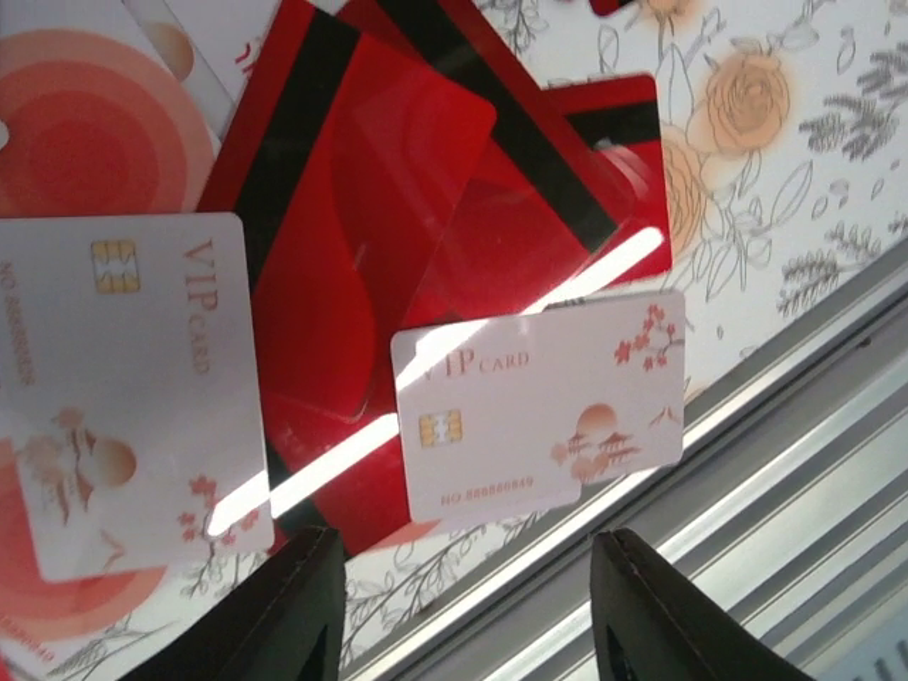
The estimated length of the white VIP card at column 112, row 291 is 3.4 in.
